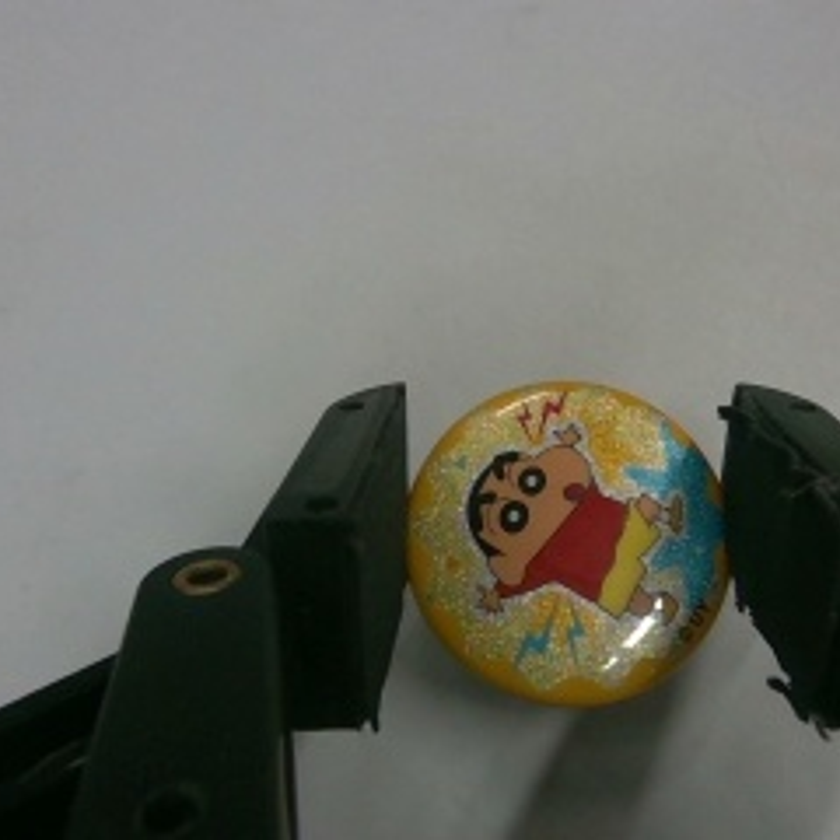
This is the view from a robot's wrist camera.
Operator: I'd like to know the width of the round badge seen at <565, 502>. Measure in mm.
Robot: 37 mm
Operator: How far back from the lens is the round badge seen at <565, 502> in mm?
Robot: 90 mm
